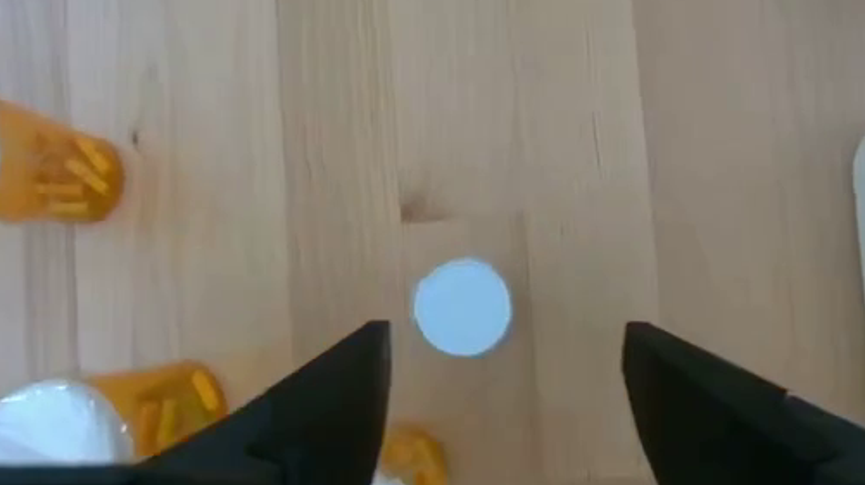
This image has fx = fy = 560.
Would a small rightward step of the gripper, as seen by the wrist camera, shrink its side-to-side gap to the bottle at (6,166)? no
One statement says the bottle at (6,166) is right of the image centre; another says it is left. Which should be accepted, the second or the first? the second
